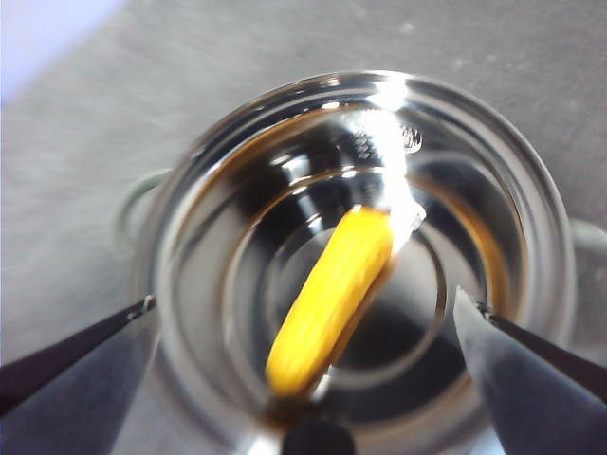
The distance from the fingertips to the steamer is 185 mm.
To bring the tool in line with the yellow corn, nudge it right.
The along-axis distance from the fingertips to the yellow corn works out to 113 mm.
